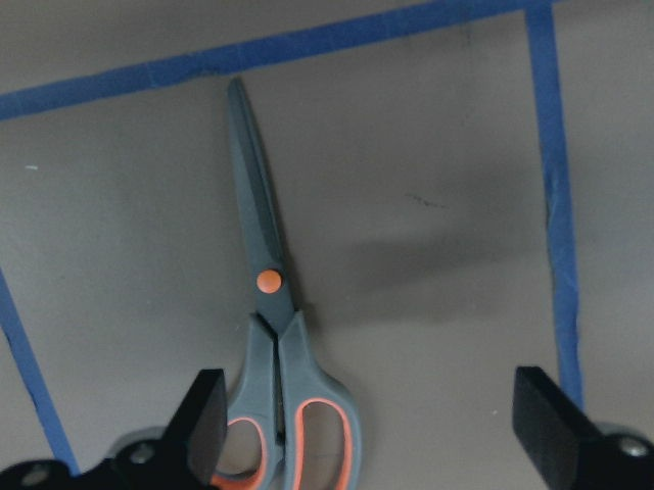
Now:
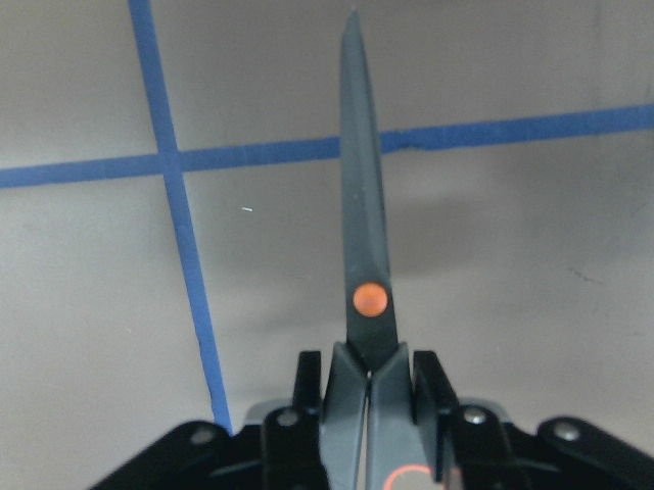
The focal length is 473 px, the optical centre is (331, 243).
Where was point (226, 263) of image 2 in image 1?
[18, 238]
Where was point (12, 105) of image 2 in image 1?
out of view
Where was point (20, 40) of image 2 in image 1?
out of view
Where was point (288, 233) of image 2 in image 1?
[84, 191]
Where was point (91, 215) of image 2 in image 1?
out of view
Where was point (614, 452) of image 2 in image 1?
on the gripper
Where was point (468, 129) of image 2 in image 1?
[265, 44]
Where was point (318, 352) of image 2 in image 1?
on the gripper
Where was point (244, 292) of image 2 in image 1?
[45, 270]
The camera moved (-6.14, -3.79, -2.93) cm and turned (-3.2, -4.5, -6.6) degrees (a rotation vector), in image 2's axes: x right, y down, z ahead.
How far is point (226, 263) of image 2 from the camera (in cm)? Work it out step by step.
In image 1: (18, 238)
Lens distortion: small
Corrected for the turn = (18, 238) rotated by (3.2, 4.5, 6.6) degrees = (72, 180)
Parallax in x = 72 - 226 = -154 px
Pixels from centre = 72 - 331 = -259 px
Depth = (focal length * move right - pixels from centre * move ahead) / parallax = (473 * (-6.14) - (-259) * (-2.93)) / (-154) = (-2904.22 - 758.87) / (-154) = -3663.09 / (-154) = 23.8 cm
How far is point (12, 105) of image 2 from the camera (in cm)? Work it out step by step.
In image 1: out of view, so can't triangulate
Estimated depth ≈ 22.9 cm
